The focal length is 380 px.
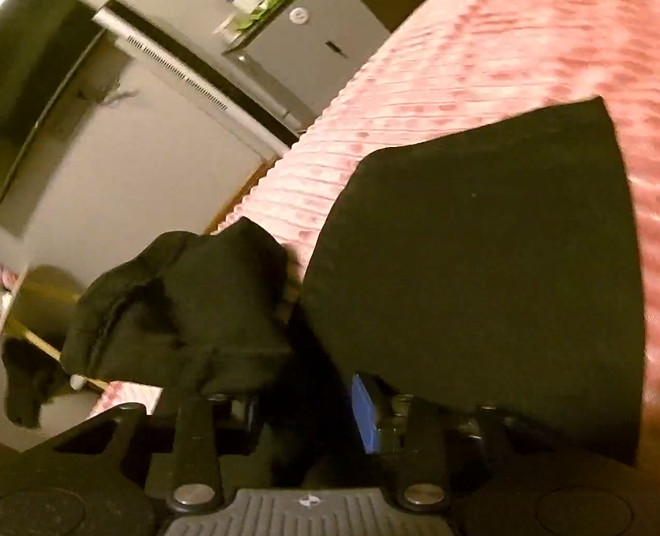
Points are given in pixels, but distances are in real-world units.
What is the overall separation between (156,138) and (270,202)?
1476 mm

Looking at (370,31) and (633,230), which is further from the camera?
(370,31)

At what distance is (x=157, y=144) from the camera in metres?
1.528

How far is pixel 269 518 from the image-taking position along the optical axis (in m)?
0.049

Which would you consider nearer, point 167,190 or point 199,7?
point 199,7

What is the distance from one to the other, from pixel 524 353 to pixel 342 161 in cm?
19.2

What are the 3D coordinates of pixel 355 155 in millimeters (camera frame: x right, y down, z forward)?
(18, -77, 262)

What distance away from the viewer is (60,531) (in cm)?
3.7

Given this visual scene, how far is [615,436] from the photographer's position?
0.081 m

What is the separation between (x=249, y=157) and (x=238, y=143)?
89mm

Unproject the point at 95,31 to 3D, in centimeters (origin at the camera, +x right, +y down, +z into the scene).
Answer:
(-88.3, -93.6, 110.5)

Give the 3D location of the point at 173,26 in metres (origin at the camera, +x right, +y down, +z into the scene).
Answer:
(-0.586, -0.948, 1.219)

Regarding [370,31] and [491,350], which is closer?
[491,350]

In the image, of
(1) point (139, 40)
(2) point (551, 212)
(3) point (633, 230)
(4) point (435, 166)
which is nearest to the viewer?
(3) point (633, 230)

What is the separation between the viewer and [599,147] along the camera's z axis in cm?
12.2

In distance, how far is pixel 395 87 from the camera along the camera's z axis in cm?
27.5

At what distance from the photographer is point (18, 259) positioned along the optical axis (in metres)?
1.428

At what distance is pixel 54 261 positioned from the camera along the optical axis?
59.81 inches

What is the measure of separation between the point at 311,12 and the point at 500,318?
125.1 centimetres

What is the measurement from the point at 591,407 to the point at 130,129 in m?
1.769

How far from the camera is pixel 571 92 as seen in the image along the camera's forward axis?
153 millimetres

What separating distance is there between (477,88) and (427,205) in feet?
0.322

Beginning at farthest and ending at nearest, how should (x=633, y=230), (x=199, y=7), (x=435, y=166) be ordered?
(x=199, y=7)
(x=435, y=166)
(x=633, y=230)
